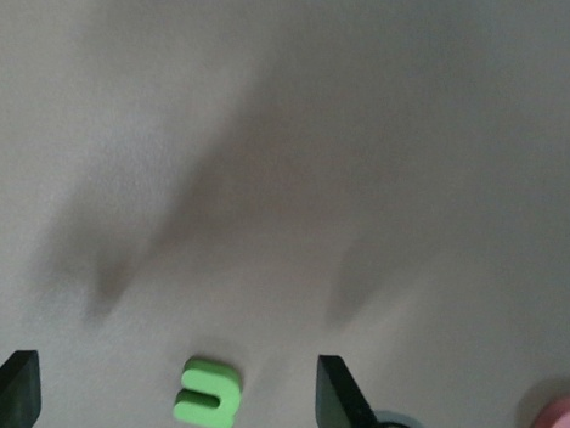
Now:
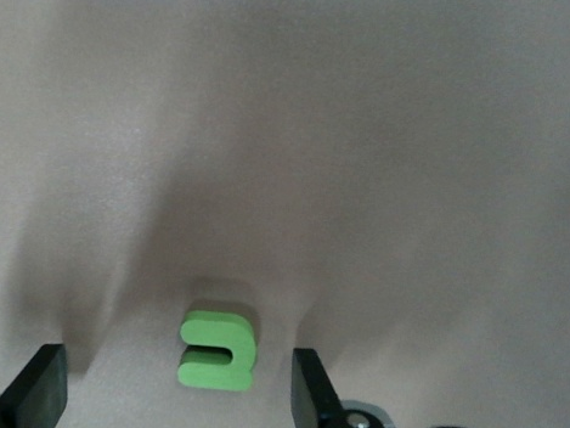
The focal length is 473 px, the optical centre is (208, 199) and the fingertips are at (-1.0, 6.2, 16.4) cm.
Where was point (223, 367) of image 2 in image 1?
[211, 410]
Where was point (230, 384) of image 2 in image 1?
[215, 424]
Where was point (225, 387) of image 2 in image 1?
[210, 426]
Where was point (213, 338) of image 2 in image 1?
[206, 385]
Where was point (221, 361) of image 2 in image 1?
[210, 405]
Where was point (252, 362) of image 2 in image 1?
[235, 409]
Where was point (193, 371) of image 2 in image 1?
[186, 409]
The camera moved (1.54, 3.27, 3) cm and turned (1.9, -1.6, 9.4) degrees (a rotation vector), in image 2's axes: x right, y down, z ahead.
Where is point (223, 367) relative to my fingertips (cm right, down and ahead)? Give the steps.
Match in image 1: (211, 410)
Lens distortion: small
Corrected for the turn = (211, 410) rotated by (-1.9, 1.6, -9.4) degrees = (261, 425)
Disparity in y = 425 - 367 = 58 px
Pixels from centre = 425 - 199 = 226 px
Depth = (focal length * move down - pixels from centre * move ahead) / disparity = (473 * 3.27 - 226 * 3) / 58 = (1546.71 - 678) / 58 = 868.71 / 58 = 15.0 cm
Right of the camera = (x - centre x) * depth / focal length = (223 - 208) * 15.0 / 473 = 0.5 cm
Down from the camera = (y - centre y) * depth / focal length = (367 - 199) * 15.0 / 473 = 5.3 cm
Offset = (right, down, depth) - fingertips = (0.5, 5.3, 15.0) - (-1.0, 6.2, 16.4) = (1.5, -0.9, -1.4) cm
Between the fingers? yes
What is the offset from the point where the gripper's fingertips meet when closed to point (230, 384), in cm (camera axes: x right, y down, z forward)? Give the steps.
Match in image 1: (215, 424)
Lens distortion: small
Corrected for the turn = (215, 424) rotated by (-1.9, 1.6, -9.4) degrees = (267, 439)
Disparity in y = 439 - 384 = 55 px
Pixels from centre = 439 - 199 = 240 px
Depth = (focal length * move down - pixels from centre * move ahead) / disparity = (473 * 3.27 - 240 * 3) / 55 = (1546.71 - 720) / 55 = 826.71 / 55 = 15.0 cm
Right of the camera = (x - centre x) * depth / focal length = (230 - 208) * 15.0 / 473 = 0.7 cm
Down from the camera = (y - centre y) * depth / focal length = (384 - 199) * 15.0 / 473 = 5.9 cm
Offset = (right, down, depth) - fingertips = (0.7, 5.9, 15.0) - (-1.0, 6.2, 16.4) = (1.7, -0.3, -1.4) cm
Between the fingers? yes
